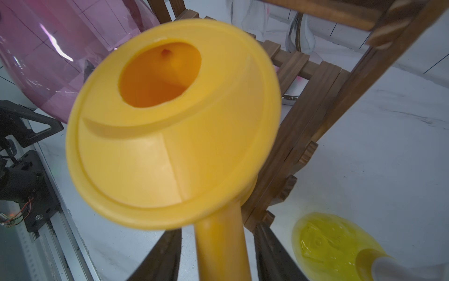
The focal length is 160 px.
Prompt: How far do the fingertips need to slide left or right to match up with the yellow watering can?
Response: left 1.9 cm

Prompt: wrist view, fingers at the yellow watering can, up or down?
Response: up

